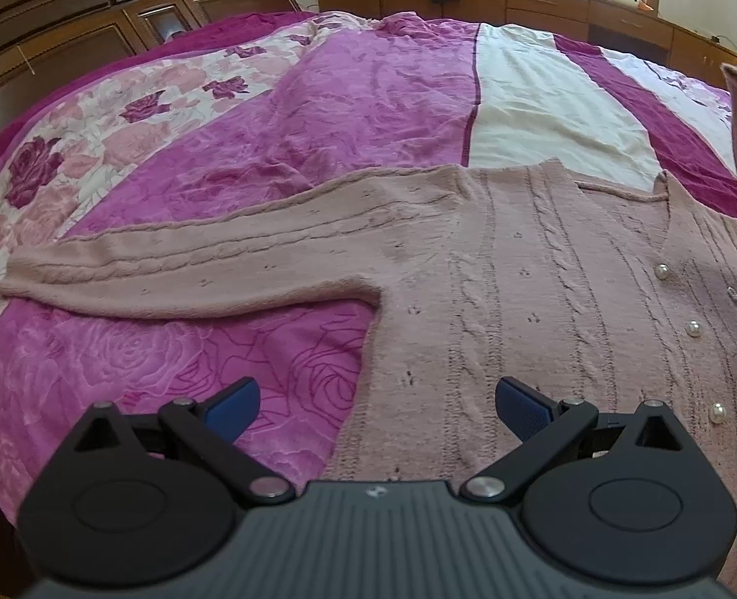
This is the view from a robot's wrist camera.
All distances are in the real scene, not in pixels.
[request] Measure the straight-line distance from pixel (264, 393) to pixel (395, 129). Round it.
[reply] 0.37 m
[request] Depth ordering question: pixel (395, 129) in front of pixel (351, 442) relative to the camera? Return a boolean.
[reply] False
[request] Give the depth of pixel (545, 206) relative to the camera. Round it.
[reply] 0.31 m
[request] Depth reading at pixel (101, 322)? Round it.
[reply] 0.23 m
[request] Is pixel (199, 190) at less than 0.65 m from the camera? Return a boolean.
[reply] True
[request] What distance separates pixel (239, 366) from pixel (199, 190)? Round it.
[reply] 0.24 m
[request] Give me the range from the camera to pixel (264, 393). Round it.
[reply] 0.20 m
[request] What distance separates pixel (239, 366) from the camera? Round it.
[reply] 0.21 m
